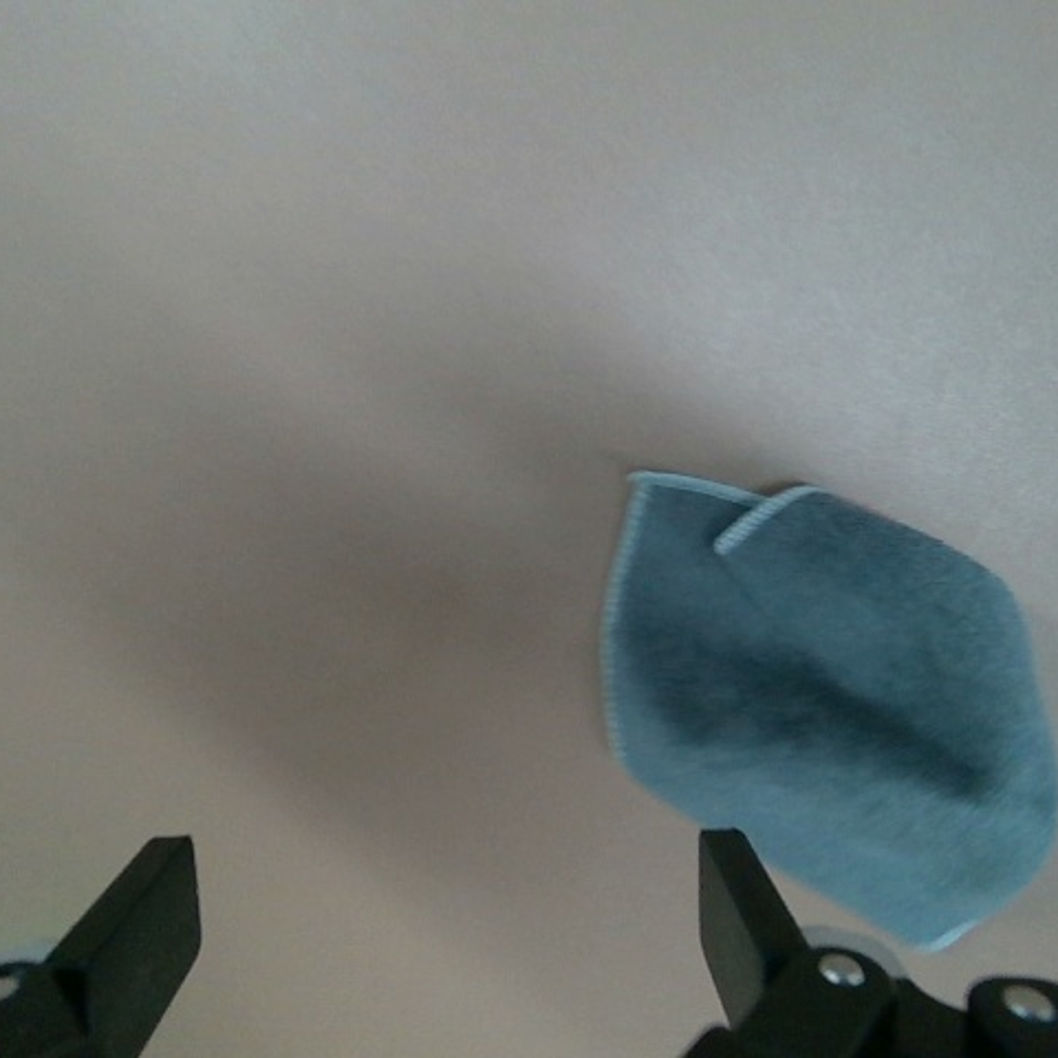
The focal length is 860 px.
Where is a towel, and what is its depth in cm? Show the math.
Location: (823, 677)
Opposite edges: (613, 565), (1056, 817)
Span in pixels = sqrt((1056 - 613)^2 + (817 - 565)^2) = 510 px
True span ≈ 17.1 cm
Depth = focal length * true span / span in pixels = 860 * 17.1 / 510 = 28.8 cm
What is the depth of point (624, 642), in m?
0.354
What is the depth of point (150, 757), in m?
0.432
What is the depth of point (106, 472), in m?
0.410
